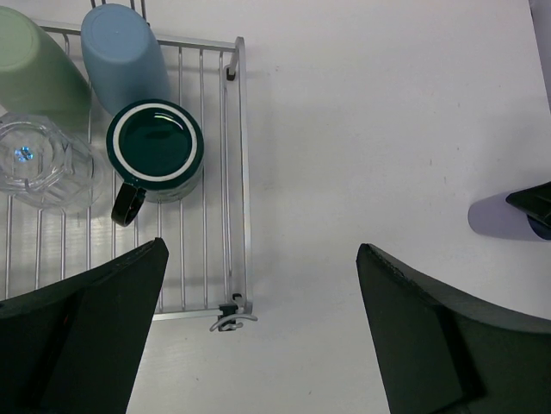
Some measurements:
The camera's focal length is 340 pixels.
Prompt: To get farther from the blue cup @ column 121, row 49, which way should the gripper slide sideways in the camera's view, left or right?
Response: right

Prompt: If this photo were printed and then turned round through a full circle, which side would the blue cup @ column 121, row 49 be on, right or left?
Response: left

